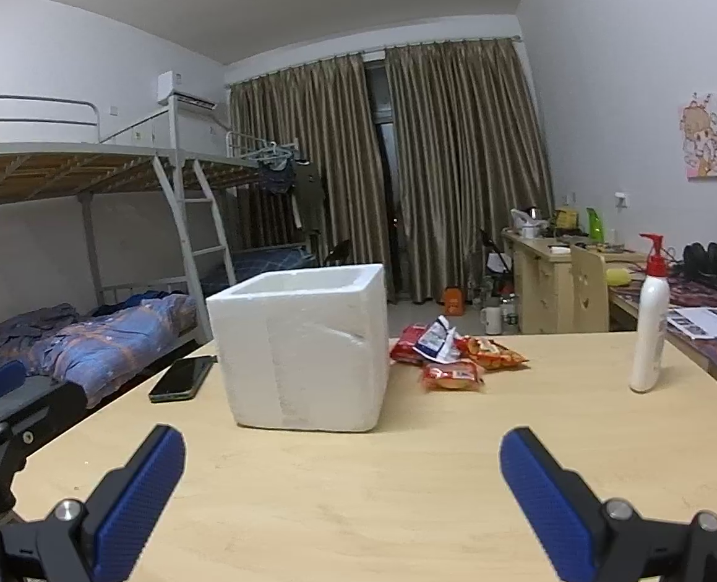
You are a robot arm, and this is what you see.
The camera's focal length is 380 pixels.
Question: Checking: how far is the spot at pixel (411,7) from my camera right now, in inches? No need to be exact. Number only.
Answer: 120

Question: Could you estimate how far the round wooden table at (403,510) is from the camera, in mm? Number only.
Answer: 271

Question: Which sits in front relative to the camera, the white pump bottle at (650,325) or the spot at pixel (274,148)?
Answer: white pump bottle at (650,325)

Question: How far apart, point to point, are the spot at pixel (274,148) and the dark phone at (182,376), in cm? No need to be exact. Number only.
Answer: 295

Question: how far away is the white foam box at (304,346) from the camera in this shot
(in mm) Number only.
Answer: 384

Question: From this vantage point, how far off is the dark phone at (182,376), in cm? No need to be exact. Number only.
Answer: 57

